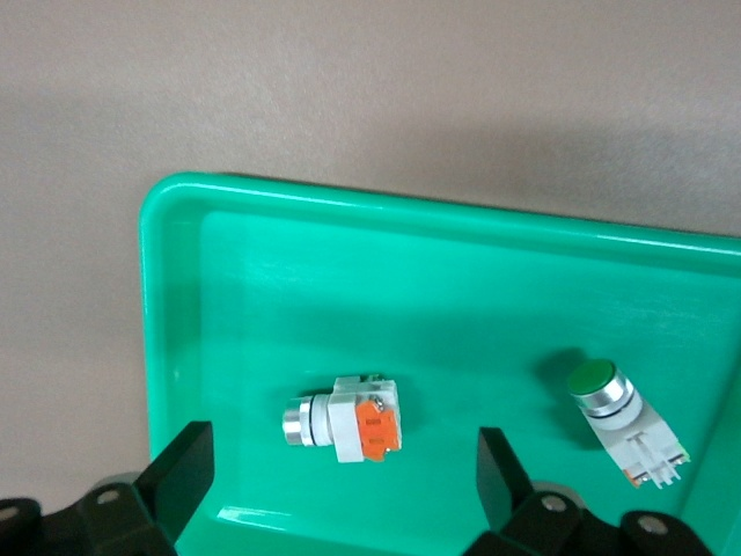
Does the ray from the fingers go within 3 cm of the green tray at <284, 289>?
No

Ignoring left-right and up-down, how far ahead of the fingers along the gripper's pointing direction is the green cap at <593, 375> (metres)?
Roughly 0.059 m

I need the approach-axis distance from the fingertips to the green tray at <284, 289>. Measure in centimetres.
Roughly 8.5 cm

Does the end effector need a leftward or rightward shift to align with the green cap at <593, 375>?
Right

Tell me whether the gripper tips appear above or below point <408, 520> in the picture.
Above

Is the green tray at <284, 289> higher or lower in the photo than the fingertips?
Higher

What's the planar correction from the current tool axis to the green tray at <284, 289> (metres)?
Left by 0.039 m and up by 0.052 m

